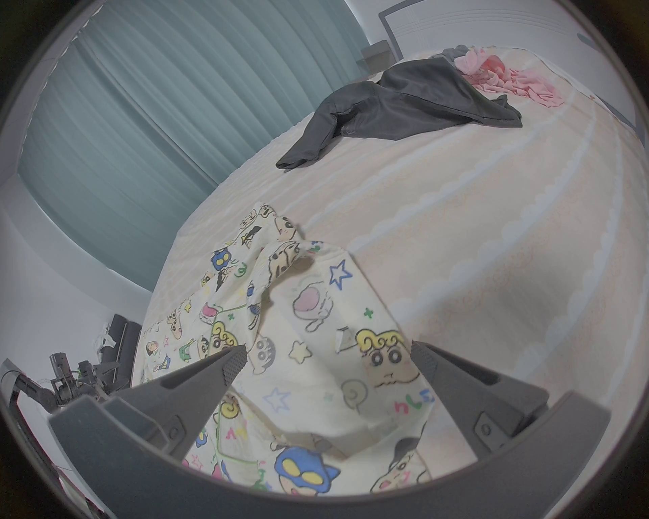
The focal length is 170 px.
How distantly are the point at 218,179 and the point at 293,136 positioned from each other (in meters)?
0.901

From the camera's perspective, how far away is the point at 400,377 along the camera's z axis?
91mm

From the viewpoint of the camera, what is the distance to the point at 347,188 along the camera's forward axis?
0.234 m

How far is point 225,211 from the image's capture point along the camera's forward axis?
503mm

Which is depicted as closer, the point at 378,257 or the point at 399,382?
the point at 399,382

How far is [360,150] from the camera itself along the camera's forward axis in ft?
0.917

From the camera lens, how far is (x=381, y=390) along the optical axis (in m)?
0.092

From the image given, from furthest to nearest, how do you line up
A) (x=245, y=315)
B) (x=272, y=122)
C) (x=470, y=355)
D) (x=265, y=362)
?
(x=272, y=122), (x=245, y=315), (x=265, y=362), (x=470, y=355)

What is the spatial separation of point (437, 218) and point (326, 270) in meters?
0.115

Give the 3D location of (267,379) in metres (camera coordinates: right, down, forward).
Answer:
(-0.051, 0.108, 0.135)

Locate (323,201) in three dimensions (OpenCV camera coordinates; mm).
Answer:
(-1, -84, 245)

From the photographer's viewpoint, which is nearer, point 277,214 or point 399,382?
point 399,382

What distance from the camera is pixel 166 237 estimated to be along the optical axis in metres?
1.357

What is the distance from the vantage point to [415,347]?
0.277 feet

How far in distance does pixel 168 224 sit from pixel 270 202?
1.651m

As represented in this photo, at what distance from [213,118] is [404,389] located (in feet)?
5.193

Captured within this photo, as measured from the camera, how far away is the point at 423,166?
0.184 m

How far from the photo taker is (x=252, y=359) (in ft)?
0.524

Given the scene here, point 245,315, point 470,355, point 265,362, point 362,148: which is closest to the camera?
point 470,355

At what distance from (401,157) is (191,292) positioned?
0.477 meters

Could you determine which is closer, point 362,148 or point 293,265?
point 293,265

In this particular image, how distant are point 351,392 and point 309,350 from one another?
0.050 meters

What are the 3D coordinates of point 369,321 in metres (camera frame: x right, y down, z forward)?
(0.033, 0.045, 0.122)
